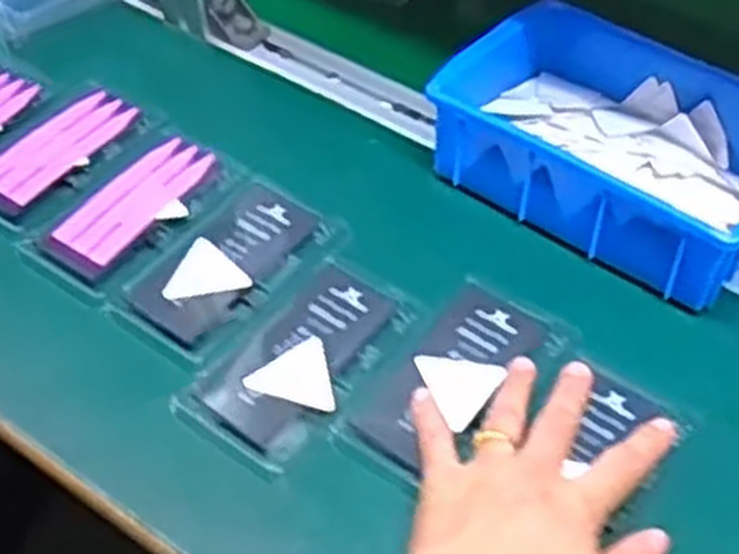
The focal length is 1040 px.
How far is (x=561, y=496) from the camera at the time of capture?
0.44m

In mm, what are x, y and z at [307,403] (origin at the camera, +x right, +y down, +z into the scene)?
(-31, 64, 524)

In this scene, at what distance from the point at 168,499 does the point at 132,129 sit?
10.12 inches

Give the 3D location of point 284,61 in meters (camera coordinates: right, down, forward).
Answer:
(-0.059, -0.150, 0.721)

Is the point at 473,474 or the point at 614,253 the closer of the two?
the point at 473,474

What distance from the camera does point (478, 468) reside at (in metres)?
0.47

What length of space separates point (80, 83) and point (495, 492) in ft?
1.35

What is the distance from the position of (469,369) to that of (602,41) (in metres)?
0.24

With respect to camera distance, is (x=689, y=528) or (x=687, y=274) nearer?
(x=689, y=528)

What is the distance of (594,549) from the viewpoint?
17.23 inches

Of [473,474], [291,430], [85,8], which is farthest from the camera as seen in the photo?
[85,8]

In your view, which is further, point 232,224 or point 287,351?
point 232,224

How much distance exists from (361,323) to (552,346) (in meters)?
0.10

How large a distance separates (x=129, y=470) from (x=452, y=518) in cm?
16.6

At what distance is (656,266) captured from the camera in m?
0.56

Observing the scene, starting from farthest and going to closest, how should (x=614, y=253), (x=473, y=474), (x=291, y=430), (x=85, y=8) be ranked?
(x=85, y=8) > (x=614, y=253) > (x=291, y=430) > (x=473, y=474)

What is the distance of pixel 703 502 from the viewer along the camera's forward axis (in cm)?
49.2

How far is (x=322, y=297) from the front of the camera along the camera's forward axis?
1.867 ft

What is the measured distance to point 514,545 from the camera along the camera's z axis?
42.3cm

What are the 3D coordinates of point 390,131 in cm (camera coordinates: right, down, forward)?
(1.4, -9.3, 66.4)

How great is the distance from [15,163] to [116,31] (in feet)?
0.50

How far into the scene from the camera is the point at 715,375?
537mm

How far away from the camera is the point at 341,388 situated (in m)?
0.53
